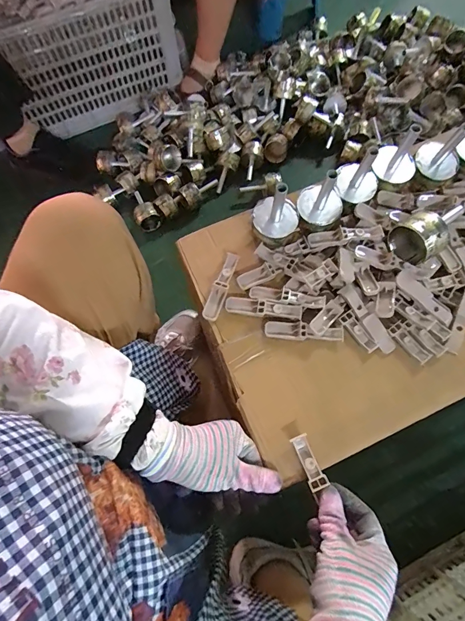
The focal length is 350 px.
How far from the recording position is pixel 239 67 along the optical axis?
1.075 meters

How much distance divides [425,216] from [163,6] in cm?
89.8

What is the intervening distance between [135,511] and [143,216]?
71.9 cm

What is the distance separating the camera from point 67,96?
1050 millimetres

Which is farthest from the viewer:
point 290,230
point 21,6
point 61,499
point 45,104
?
point 45,104

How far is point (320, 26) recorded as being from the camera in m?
1.130

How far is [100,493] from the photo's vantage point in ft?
1.074

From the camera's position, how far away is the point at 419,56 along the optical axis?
90.3 cm

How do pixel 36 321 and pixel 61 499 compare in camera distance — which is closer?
pixel 61 499

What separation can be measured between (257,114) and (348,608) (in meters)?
1.083

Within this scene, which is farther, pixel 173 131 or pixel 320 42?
pixel 320 42

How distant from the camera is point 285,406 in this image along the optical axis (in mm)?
428

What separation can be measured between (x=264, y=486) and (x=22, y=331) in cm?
29.0

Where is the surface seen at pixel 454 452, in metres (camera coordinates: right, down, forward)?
(0.455, 0.291, 0.723)

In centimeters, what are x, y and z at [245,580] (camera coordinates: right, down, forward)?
(2.2, 43.5, 56.9)

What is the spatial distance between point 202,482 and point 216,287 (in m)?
0.236

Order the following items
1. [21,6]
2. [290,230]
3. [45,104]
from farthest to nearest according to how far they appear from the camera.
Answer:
[45,104]
[21,6]
[290,230]

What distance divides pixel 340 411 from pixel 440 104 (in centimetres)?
91.9

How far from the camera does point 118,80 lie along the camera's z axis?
1041 mm

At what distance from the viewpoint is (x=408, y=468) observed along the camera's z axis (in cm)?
72.2

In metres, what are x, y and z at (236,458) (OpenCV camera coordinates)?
(0.004, 0.163, 0.389)

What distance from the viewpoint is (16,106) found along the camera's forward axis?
104.1 cm

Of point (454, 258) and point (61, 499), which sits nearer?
point (61, 499)
